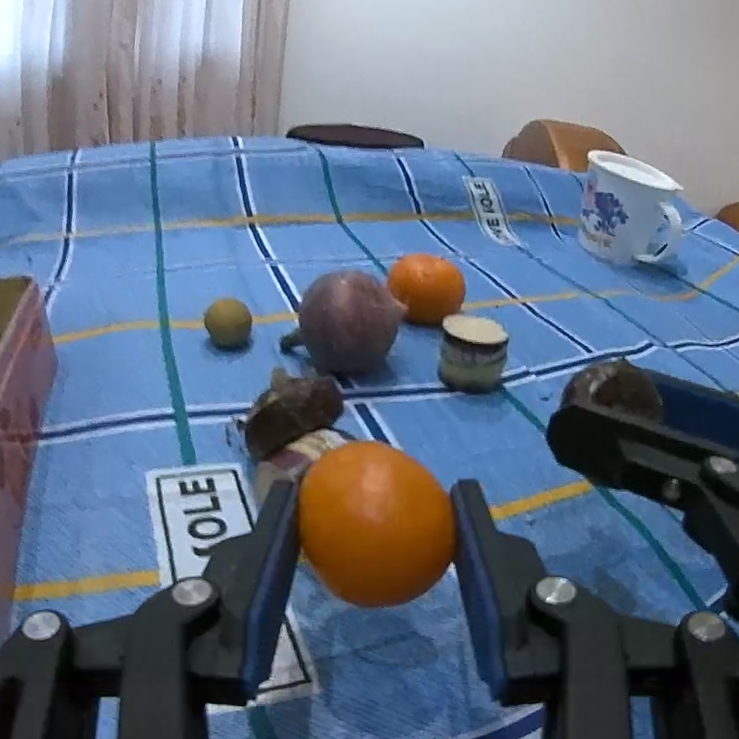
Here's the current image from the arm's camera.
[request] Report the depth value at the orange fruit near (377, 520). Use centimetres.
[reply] Depth: 10.0 centimetres.
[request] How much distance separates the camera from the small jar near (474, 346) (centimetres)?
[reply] Its depth is about 23.8 centimetres.
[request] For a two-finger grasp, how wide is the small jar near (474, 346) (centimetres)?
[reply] It measures about 3.2 centimetres.
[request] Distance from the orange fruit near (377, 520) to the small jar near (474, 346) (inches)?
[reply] Straight line: 5.9 inches.
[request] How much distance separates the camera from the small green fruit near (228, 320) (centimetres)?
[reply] I'd estimate 25.1 centimetres.
